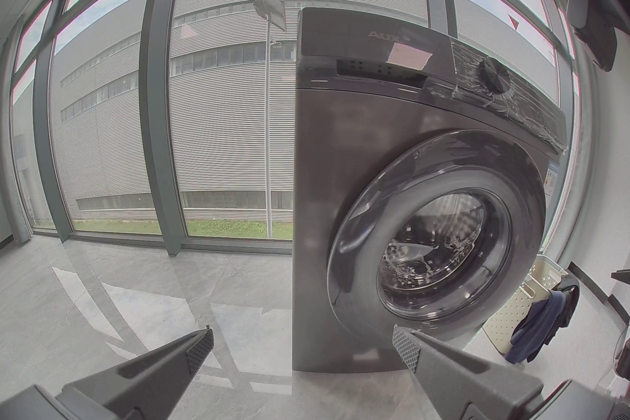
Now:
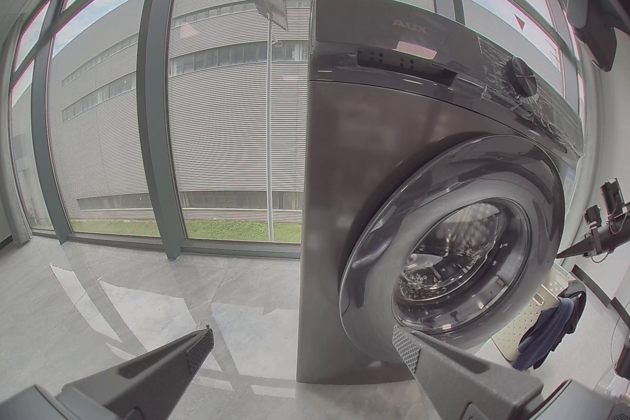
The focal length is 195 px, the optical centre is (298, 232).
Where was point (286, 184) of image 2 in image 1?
[285, 184]
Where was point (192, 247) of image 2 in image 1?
[192, 244]
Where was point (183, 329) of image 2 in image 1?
[182, 326]
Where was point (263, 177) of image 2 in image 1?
[262, 178]
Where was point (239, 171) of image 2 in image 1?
[238, 170]
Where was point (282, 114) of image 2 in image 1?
[280, 114]
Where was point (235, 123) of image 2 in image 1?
[235, 124]
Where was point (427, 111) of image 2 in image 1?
[401, 112]
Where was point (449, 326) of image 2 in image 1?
[435, 314]
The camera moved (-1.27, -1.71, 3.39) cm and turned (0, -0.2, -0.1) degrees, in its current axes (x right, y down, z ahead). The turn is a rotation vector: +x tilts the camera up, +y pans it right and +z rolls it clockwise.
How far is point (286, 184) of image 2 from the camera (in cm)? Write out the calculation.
Match in image 1: (285, 184)
Lens distortion: small
Without the rotation = (285, 184) rotated by (0, 0.2, 0.1) degrees = (286, 184)
Disparity in x = 286 - 286 = 0 px, too small to triangulate
Depth ≈ 98.3 cm
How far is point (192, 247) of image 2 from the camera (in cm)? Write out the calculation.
Match in image 1: (192, 244)
Lens distortion: too large to triangulate
Depth ≈ 111.3 cm
